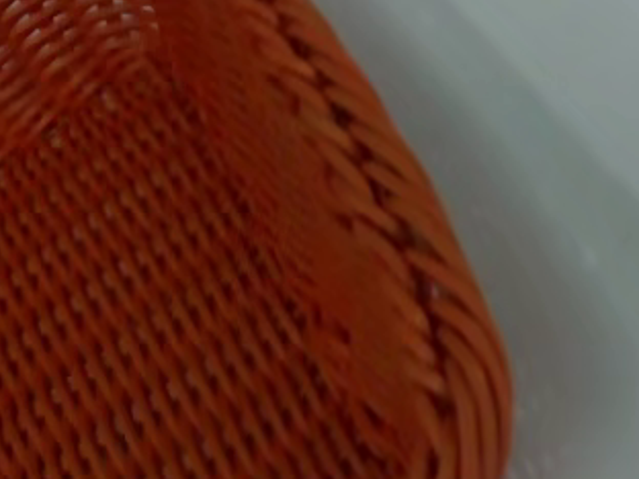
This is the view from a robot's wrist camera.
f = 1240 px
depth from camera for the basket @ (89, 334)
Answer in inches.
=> About 13.9 inches.
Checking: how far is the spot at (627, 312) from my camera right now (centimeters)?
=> The camera is 28.0 centimeters from the spot at (627, 312).
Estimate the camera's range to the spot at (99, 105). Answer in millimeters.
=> The spot at (99, 105) sits about 397 millimeters away.
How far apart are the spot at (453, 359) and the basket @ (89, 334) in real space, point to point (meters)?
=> They're about 0.186 meters apart.
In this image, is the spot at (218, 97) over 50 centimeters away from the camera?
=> nope
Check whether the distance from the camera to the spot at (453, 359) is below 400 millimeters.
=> yep
